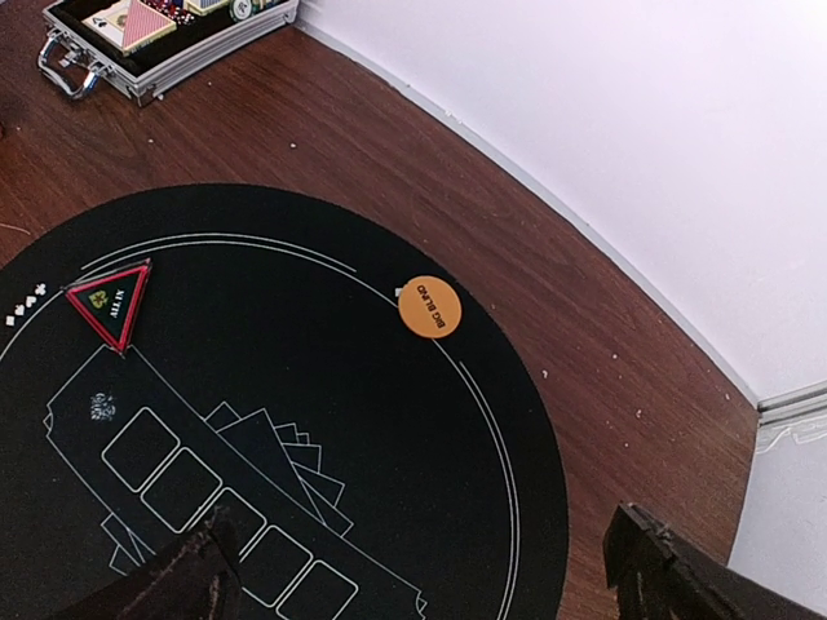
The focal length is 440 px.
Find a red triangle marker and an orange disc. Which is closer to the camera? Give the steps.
Red triangle marker: at (107, 300), depth ≈ 24.1 cm
Orange disc: at (429, 302), depth ≈ 32.4 cm
Depths: 24.1 < 32.4
Closer to the camera: red triangle marker
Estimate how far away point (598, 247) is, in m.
0.44
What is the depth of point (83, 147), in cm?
27.1
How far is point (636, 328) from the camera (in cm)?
40.2
